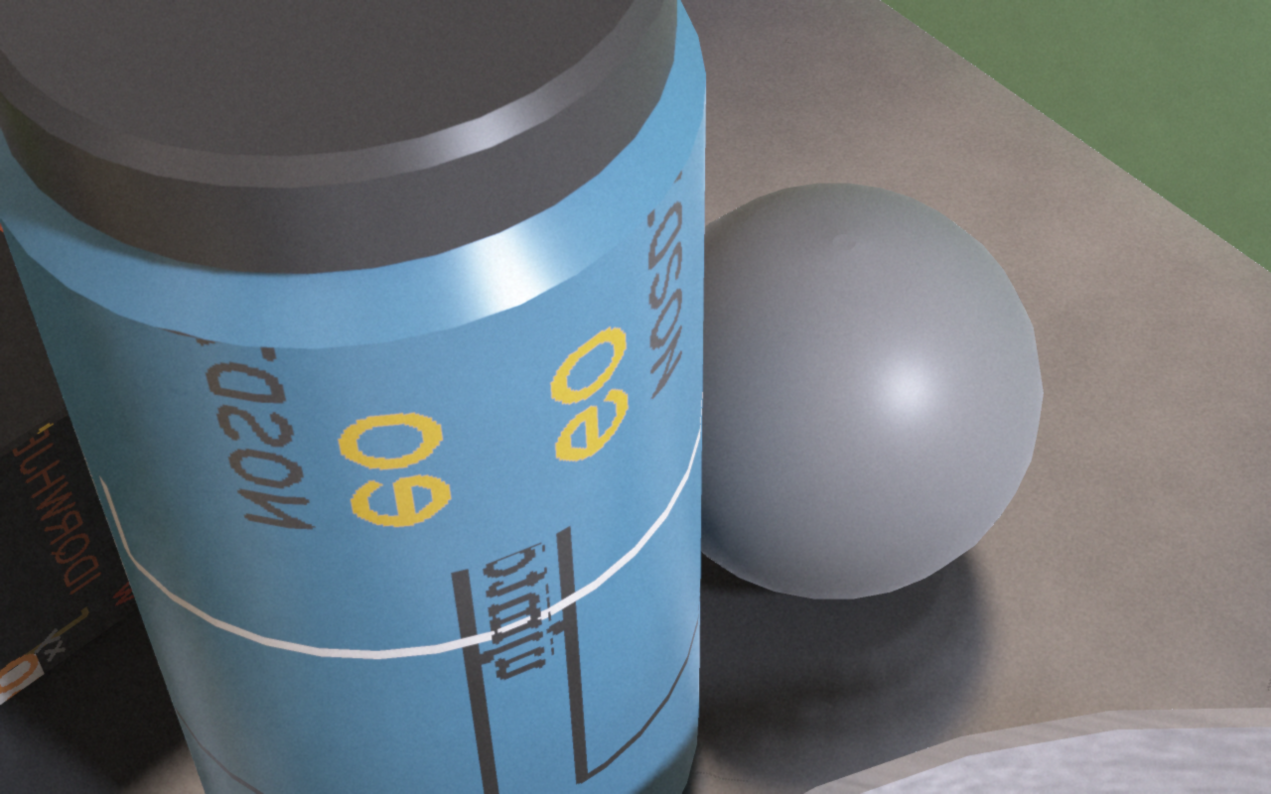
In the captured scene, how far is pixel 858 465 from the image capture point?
0.939ft

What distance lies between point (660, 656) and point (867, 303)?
62 mm

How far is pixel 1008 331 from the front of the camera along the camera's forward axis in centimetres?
29.7

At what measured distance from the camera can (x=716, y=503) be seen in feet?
0.973

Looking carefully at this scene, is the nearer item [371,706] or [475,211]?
[475,211]

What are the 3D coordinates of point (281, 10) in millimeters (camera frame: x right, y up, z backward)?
(-34, 38, -191)

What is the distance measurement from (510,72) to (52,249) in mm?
51

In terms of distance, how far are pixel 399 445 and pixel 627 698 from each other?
72 millimetres

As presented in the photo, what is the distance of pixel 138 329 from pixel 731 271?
121 mm

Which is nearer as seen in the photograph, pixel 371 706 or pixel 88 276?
pixel 88 276

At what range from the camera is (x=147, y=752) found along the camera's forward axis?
0.314 meters

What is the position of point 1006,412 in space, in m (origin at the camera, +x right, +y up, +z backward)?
(0.056, -0.002, -0.295)

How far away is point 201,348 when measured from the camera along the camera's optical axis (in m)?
0.191

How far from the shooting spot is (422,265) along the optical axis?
190mm

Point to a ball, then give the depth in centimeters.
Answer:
[857,391], 28.4 centimeters

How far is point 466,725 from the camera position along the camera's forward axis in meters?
0.242

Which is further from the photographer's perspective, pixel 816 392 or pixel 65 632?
pixel 65 632

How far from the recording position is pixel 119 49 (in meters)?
0.188
